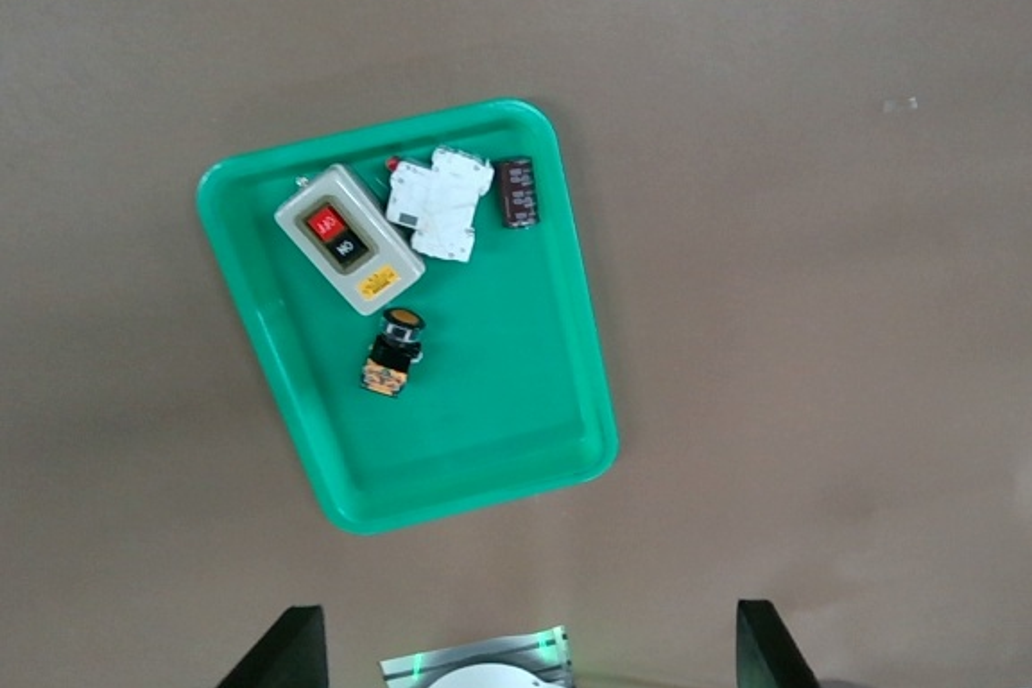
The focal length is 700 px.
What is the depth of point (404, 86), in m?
0.507
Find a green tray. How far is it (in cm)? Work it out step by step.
Pixel: (307, 454)
Opposite edges: (366, 127), (456, 513)
Size in the image = sqrt((456 - 366)**2 + (513 - 127)**2) = 396 px
Actual size ~ 33.0 cm
Depth = focal length * actual size / size in the image = 700 * 33.0 / 396 = 58.3 cm
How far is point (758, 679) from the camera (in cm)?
12.9
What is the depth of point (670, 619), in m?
0.745
